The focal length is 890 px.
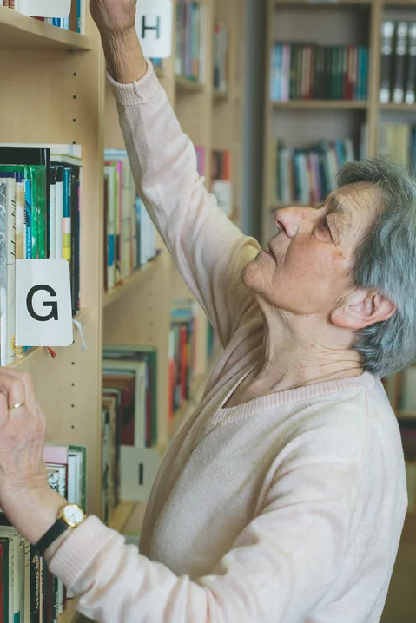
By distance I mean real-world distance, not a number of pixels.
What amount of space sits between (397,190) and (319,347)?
0.25 m

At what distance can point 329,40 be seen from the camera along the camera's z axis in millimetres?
4076

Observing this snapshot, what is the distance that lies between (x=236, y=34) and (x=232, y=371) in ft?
8.53

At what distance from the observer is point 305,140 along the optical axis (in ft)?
13.7

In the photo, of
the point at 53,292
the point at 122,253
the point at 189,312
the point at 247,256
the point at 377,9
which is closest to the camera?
the point at 53,292

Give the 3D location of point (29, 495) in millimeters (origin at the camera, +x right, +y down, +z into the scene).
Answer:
(-197, 203, 977)

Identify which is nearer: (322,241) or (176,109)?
(322,241)

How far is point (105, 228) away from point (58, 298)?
1.86ft

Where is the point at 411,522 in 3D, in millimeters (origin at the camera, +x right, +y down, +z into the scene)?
(915, 952, 4007)

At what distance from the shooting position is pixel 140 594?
90 centimetres

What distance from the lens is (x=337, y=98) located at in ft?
12.8

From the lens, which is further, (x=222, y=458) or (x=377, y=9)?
(x=377, y=9)

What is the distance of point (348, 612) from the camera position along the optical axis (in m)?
1.16

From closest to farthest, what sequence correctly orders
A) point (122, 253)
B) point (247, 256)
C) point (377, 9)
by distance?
point (247, 256), point (122, 253), point (377, 9)

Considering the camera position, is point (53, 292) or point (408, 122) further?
point (408, 122)

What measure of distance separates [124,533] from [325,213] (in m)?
0.97

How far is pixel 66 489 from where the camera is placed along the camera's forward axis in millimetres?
1421

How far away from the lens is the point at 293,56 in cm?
389

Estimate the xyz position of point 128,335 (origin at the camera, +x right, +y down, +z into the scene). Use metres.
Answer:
(-0.21, 0.06, 2.32)

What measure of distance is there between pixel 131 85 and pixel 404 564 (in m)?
2.86

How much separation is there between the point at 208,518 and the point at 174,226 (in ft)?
1.89

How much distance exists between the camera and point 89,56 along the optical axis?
1.37 metres

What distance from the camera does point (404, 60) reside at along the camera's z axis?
12.6 ft
